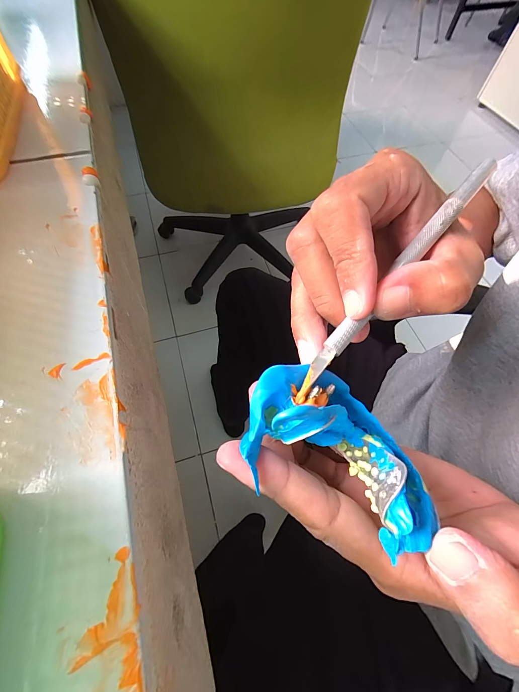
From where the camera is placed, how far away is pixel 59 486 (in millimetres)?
85

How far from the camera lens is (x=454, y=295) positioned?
4.17 inches

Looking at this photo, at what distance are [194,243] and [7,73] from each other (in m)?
1.08

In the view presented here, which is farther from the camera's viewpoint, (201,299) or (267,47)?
(201,299)

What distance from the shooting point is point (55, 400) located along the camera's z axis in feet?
0.32

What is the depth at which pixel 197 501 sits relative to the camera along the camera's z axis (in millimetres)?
780

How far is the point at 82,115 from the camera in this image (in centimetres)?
17.6

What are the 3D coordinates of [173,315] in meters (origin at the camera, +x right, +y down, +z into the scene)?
(-0.315, -0.113, 1.066)

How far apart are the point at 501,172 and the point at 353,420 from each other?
0.29 metres

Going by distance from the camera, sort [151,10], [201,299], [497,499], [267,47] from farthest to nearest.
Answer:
[201,299], [151,10], [267,47], [497,499]

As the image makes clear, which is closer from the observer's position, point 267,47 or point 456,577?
point 456,577

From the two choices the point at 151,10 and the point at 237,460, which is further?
the point at 151,10

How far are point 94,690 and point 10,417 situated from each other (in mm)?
76

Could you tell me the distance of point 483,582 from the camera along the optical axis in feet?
0.28

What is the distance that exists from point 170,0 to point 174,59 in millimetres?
196

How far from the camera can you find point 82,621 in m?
0.07

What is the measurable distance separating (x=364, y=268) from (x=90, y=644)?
13.4 centimetres

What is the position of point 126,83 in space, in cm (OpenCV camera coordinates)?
(-25.4, -50.1, 55.7)

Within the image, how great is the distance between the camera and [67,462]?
0.09 meters

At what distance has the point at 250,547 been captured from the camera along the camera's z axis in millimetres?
617

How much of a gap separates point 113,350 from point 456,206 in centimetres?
15.4

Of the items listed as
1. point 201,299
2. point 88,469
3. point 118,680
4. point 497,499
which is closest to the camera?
point 118,680

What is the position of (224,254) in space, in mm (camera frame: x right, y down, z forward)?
(-131, -345, 1094)
